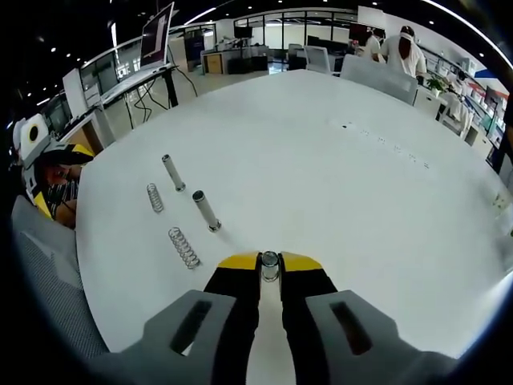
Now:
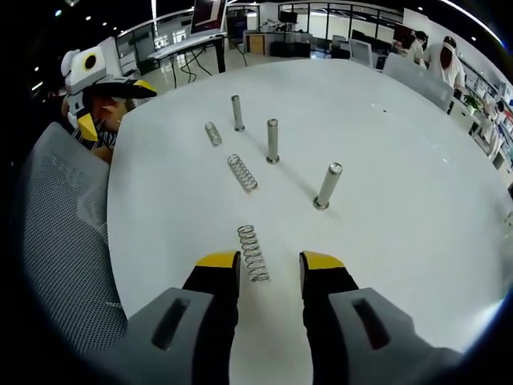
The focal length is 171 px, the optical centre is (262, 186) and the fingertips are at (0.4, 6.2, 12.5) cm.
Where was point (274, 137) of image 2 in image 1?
[206, 208]
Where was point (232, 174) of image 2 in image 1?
[174, 247]
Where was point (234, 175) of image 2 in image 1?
[177, 248]
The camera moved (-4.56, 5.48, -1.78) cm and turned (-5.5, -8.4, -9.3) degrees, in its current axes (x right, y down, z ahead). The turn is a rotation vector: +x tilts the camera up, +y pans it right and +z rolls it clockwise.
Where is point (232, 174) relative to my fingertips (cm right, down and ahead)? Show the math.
Same point in image 1: (174, 247)
Lens distortion: too large to triangulate
Depth by eye ≈ 20.8 cm
Right of the camera ≈ -3.8 cm
Down from the camera ≈ -1.4 cm
From the fingertips = (right, down, depth) - fingertips = (-3.8, -1.4, 20.8) - (0.4, 6.2, 12.5) = (-4.2, -7.6, 8.3) cm
If I closed now, would that point be between the fingertips? no
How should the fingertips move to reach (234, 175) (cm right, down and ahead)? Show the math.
Same point in image 1: (177, 248)
Lens distortion: too large to triangulate
Depth by eye ≈ 20.7 cm
Right of the camera = (x - centre x) × depth / focal length = (234 - 262) × 20.7 / 171 = -3.4 cm
Down from the camera = (y - centre y) × depth / focal length = (175 - 186) × 20.7 / 171 = -1.3 cm
From the fingertips = (right, down, depth) - fingertips = (-3.4, -1.3, 20.7) - (0.4, 6.2, 12.5) = (-3.8, -7.5, 8.2) cm
If I closed now, would that point be between the fingertips? no
